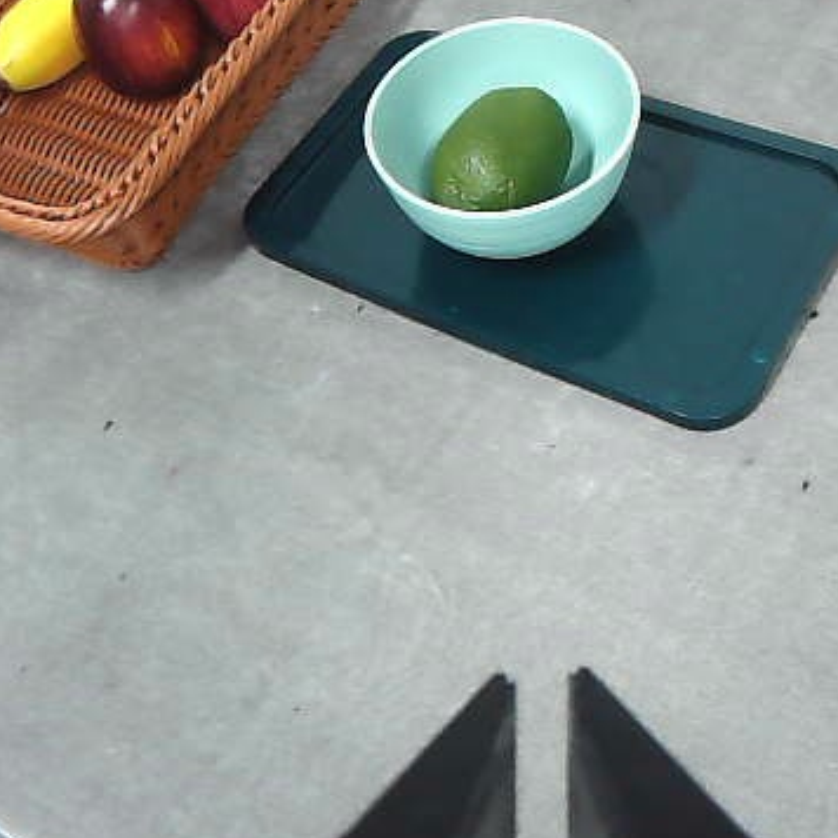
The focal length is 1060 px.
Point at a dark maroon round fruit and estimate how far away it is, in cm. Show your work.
Location: (137, 24)
Opposite edges: (84, 47), (197, 5)
Size in the image = sqrt((197 - 84)^2 + (47 - 5)^2) = 121 px
Actual size ≈ 5.9 cm
Distance = focal length * actual size / size in the image = 1060 * 5.9 / 121 = 51.7 cm
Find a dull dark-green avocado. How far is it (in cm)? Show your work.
Location: (502, 149)
Opposite edges: (436, 149), (570, 149)
Size in the image = 570 - 436 = 134 px
Actual size ≈ 5.9 cm
Distance = focal length * actual size / size in the image = 1060 * 5.9 / 134 = 46.7 cm
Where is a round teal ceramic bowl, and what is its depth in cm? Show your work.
Location: (587, 88)
Opposite edges: (370, 102), (628, 166)
Size in the image = sqrt((628 - 370)^2 + (166 - 102)^2) = 266 px
Actual size ≈ 11.7 cm
Distance = focal length * actual size / size in the image = 1060 * 11.7 / 266 = 46.6 cm
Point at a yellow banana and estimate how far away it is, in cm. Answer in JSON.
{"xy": [62, 15], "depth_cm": 54.1}
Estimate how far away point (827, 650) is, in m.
0.383
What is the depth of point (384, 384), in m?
0.467
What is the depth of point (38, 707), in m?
0.406
